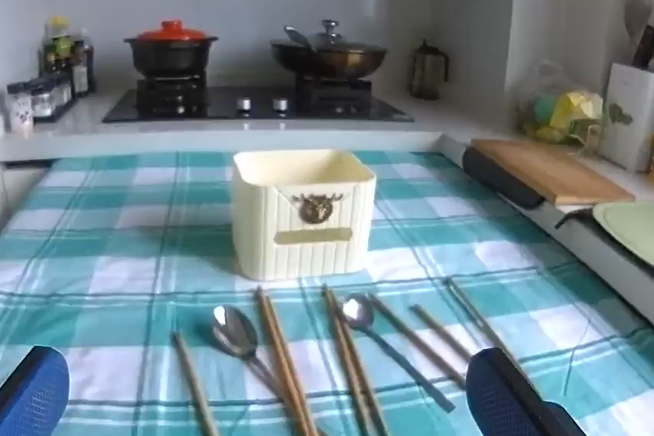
* **the wooden board located at (552, 170) distance from lens (cm):** 77.4
* **the cream utensil box located at (301, 209) camera depth (cm):** 54.0
* **farther of the stove located at (183, 98) and the large spoon located at (233, 333):** stove
* **3D distance between the large spoon located at (233, 333) and the cream utensil box located at (301, 209) (cm):** 16.5
* **the cream utensil box located at (301, 209) width, estimated (cm):** 16.8
